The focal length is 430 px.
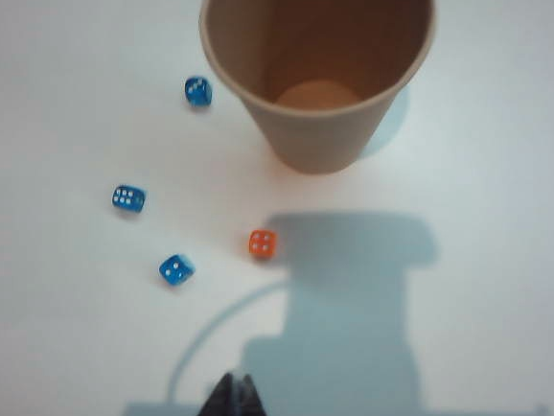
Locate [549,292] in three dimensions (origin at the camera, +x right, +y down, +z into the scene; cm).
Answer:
(12.4, 3.8, 19.8)

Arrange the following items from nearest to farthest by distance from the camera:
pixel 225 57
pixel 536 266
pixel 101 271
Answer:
1. pixel 225 57
2. pixel 536 266
3. pixel 101 271

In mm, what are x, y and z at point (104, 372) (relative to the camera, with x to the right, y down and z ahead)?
(-82, 79, 210)

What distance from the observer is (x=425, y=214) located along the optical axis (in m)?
0.21

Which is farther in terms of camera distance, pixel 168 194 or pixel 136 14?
pixel 136 14

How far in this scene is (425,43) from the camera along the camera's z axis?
133 millimetres

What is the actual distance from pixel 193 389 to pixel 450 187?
0.16 meters

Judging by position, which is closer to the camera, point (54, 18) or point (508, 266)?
point (508, 266)

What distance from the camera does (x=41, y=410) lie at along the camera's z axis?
209 millimetres

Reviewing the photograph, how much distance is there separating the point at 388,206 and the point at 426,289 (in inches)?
1.70

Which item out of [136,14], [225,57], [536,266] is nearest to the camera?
[225,57]

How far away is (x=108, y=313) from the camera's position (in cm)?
21.7

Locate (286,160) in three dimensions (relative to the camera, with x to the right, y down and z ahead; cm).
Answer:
(0.4, -2.3, 21.4)

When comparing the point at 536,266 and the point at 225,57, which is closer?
the point at 225,57

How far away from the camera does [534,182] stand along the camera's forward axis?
0.21 m

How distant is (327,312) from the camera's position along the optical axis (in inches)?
8.13

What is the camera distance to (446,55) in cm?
23.2

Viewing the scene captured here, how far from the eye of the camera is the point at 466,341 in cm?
19.7

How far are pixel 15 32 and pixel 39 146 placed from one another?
3.14 inches

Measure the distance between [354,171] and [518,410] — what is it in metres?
0.13

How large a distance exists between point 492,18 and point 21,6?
0.28 meters

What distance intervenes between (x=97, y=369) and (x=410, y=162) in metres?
0.18

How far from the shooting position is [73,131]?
24.4 centimetres
